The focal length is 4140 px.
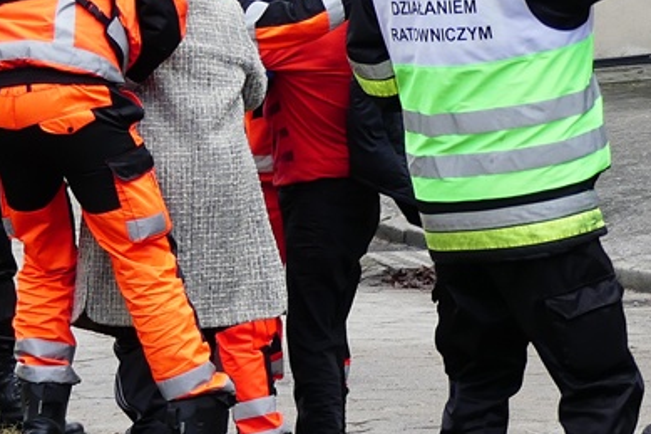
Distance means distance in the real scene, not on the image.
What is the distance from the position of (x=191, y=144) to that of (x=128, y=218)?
0.71 meters

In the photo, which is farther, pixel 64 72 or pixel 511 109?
pixel 64 72

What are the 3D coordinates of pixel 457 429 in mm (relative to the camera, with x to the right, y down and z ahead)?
(340, 547, 10678)

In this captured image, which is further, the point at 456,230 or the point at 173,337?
the point at 173,337

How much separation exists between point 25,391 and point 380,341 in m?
5.51

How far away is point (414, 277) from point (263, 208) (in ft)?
27.4

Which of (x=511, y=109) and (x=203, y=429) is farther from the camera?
(x=203, y=429)

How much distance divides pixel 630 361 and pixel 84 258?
323cm

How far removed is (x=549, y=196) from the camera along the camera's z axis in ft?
33.0

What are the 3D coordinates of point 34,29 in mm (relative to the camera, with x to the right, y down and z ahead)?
(-860, -553, 12228)

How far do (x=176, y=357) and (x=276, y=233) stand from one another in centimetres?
174

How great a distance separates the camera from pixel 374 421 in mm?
15423

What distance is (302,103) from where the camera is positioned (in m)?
13.5

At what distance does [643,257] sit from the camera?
21197 millimetres

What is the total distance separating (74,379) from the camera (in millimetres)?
13102

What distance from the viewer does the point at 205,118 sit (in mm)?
13004

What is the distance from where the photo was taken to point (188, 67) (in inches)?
511

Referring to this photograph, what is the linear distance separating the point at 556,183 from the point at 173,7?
2634 millimetres

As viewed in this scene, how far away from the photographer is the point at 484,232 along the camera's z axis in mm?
10169

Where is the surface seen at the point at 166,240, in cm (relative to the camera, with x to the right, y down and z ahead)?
(-48, 7, 1257)

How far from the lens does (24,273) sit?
13.1m
